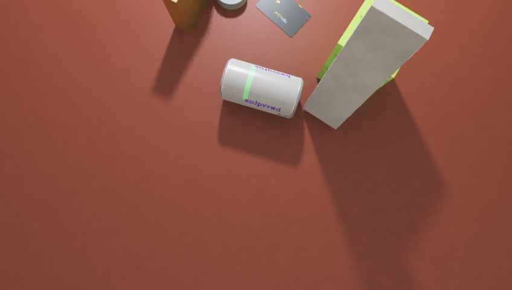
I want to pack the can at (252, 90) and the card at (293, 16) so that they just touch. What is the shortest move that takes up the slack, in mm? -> 84 mm
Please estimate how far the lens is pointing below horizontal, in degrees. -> 84°
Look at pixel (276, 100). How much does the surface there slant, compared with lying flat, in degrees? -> 35°
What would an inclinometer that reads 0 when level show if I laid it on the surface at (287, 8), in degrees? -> 0°
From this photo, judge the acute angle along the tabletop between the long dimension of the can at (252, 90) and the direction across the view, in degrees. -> 16°
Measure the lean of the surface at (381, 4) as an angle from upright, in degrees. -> 73°
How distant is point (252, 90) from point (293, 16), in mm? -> 178 mm
